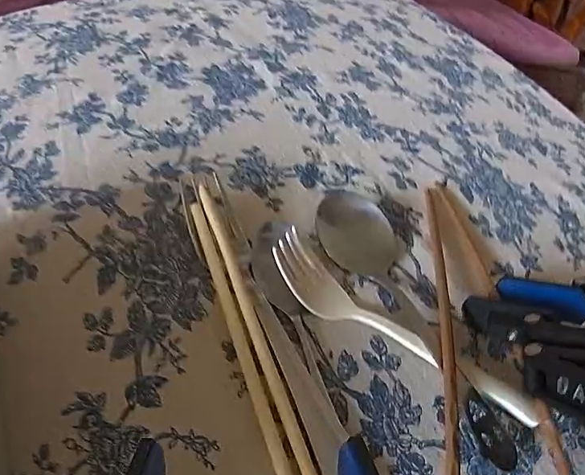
Depth reading at the point at (466, 264)? No need to be exact.
27 cm
what is distance of the point at (172, 358) to the camera
No need to be exact.
20 cm
What's the spatial distance between the point at (497, 122) and the point at (9, 184)? No need to be exact.
38 cm
